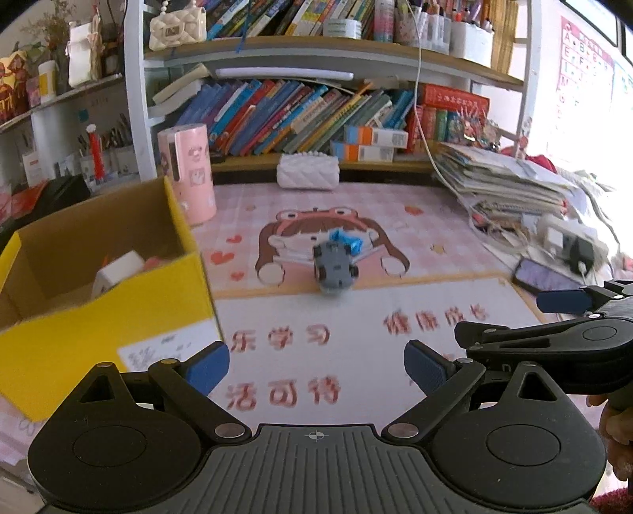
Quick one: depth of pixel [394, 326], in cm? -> It's 30 cm away.
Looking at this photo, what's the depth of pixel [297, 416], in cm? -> I'd say 22 cm.
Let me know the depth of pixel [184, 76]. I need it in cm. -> Around 51 cm.
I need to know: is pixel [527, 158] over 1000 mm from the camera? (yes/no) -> no
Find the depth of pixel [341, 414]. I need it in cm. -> 22 cm or so.
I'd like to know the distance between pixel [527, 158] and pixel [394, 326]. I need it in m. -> Roughly 0.76 m in a straight line.
